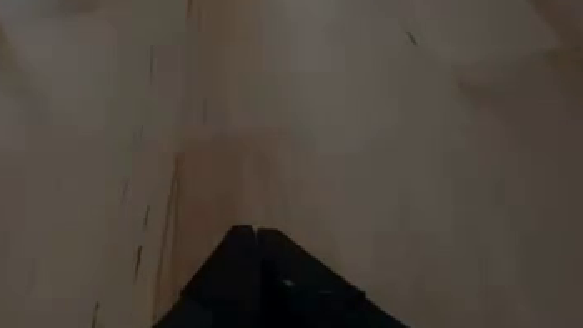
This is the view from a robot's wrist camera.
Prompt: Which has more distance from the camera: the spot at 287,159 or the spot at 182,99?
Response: Seen from the camera, of the spot at 182,99 and the spot at 287,159 the further one is the spot at 182,99.

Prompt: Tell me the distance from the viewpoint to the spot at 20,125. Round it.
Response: In this image, the depth of the spot at 20,125 is roughly 20 centimeters.

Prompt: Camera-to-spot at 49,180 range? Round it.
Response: Relative to the camera, the spot at 49,180 sits at a depth of 17 centimeters.

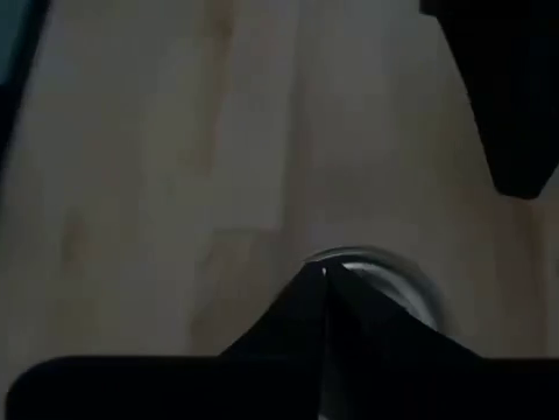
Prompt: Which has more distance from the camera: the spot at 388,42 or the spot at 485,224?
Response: Seen from the camera, of the spot at 485,224 and the spot at 388,42 the further one is the spot at 388,42.

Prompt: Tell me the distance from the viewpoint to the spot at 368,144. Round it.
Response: In this image, the depth of the spot at 368,144 is roughly 22 centimeters.

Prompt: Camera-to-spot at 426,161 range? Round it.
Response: Relative to the camera, the spot at 426,161 sits at a depth of 22 centimeters.

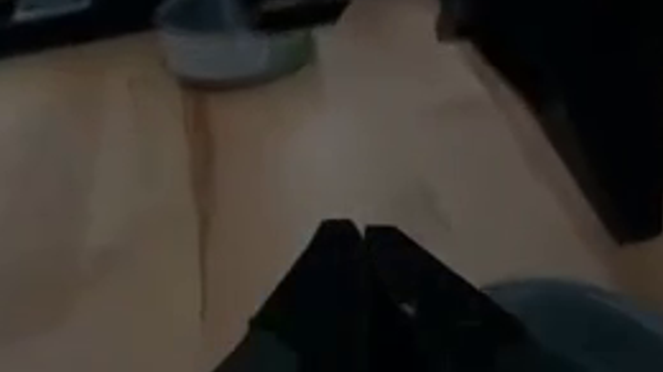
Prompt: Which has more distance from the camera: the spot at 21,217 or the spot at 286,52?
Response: Seen from the camera, of the spot at 286,52 and the spot at 21,217 the further one is the spot at 286,52.

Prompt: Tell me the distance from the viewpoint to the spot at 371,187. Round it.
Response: In this image, the depth of the spot at 371,187 is roughly 33 centimeters.

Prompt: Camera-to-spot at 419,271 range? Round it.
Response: Relative to the camera, the spot at 419,271 sits at a depth of 9 centimeters.

